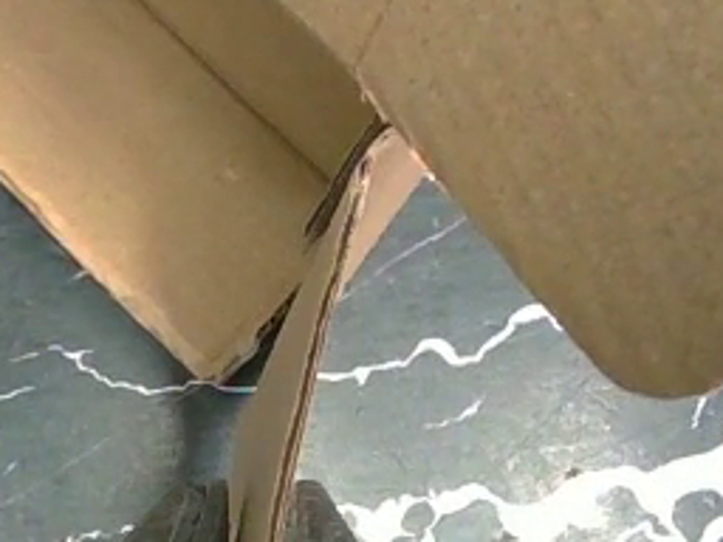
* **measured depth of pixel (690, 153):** 8.6 centimeters
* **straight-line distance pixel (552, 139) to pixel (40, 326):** 13.3 centimeters
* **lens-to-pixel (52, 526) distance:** 19.1 centimeters
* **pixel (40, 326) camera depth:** 20.2 centimeters
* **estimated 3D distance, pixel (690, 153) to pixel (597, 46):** 1.1 centimeters
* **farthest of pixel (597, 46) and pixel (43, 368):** Pixel (43, 368)
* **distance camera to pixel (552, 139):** 9.4 centimeters
